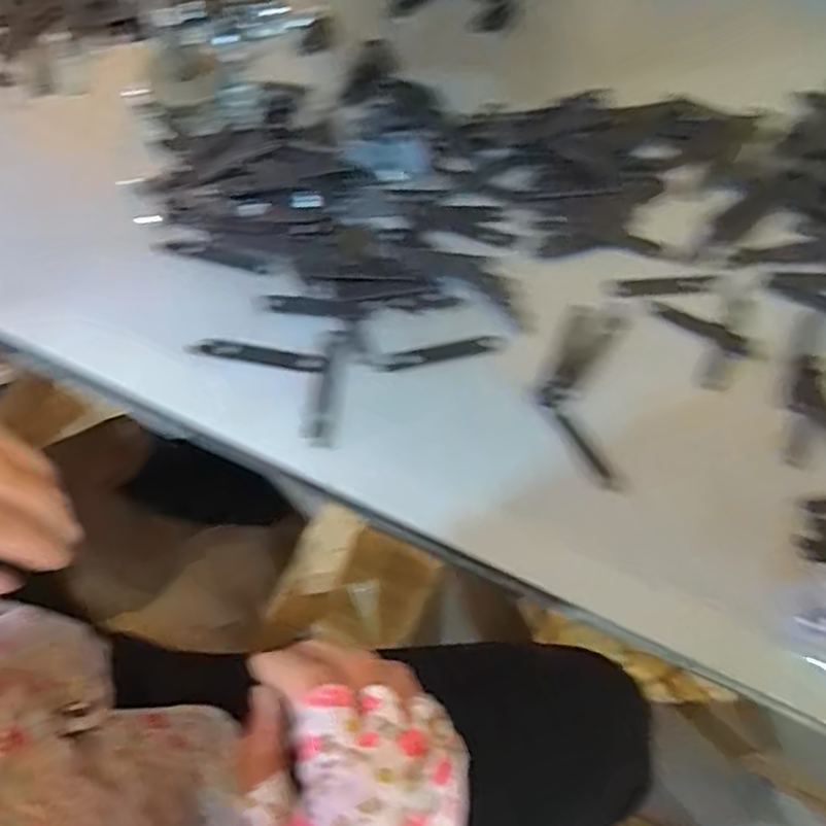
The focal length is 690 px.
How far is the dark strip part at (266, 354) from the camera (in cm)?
30.3
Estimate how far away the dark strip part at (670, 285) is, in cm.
32.3
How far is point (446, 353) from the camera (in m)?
0.304
